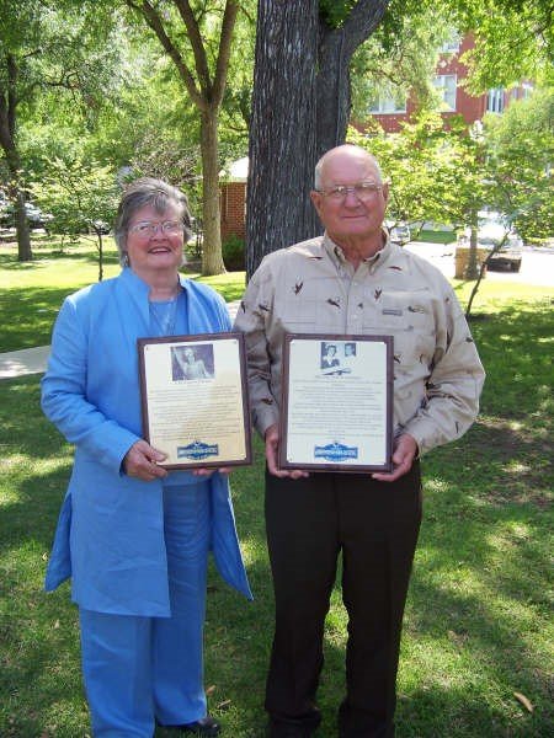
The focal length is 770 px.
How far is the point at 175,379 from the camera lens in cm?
254

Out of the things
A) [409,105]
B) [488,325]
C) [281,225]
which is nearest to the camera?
[281,225]

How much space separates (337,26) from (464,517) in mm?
3611

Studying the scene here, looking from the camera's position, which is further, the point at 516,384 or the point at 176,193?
the point at 516,384

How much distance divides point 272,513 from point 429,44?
75.9 feet

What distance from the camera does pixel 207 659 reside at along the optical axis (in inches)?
144

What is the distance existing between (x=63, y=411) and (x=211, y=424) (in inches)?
19.4

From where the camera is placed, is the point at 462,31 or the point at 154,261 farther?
the point at 462,31

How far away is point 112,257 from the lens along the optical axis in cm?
2592

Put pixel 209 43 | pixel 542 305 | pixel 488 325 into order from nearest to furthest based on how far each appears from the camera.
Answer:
pixel 488 325 < pixel 542 305 < pixel 209 43

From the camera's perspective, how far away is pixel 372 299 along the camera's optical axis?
2586 mm

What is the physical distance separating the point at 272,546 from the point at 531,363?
777 cm

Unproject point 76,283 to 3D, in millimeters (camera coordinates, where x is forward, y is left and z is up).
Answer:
(18500, 4823, 2063)

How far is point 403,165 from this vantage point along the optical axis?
11.8m

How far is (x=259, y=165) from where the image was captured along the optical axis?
207 inches

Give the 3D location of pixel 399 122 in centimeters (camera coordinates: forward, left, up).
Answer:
(1295, -207, 417)

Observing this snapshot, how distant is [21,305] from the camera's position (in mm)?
14906

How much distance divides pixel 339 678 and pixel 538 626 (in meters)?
1.12

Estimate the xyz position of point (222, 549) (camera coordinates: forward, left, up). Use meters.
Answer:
(2.95, 0.21, -0.69)

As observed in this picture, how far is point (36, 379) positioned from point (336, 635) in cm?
621

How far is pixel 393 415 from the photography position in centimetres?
257

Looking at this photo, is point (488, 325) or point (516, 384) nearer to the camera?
point (516, 384)

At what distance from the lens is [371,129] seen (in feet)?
42.9
